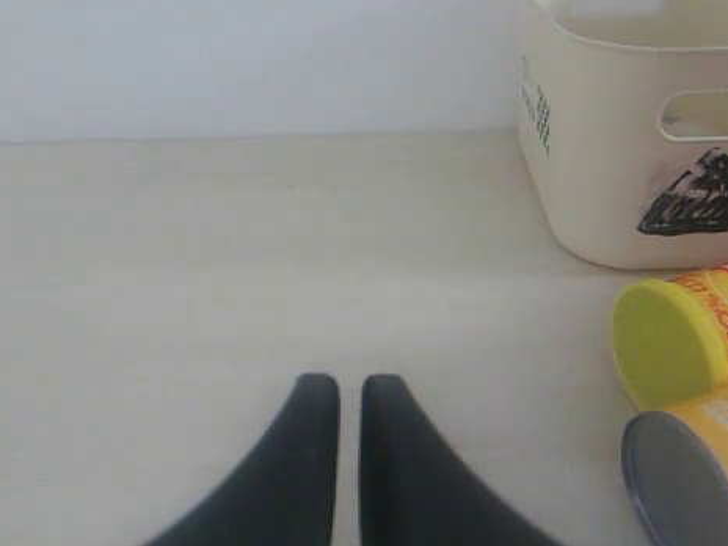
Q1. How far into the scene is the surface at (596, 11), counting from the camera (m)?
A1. Estimated at 0.616m.

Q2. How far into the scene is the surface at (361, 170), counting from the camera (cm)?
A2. Roughly 61.4cm.

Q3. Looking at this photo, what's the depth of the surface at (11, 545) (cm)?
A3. Around 33.3cm.

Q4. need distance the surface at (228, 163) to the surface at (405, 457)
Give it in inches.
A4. Around 22.3in.

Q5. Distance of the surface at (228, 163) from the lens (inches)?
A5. The depth is 24.9in.

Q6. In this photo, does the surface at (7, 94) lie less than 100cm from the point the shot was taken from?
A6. Yes

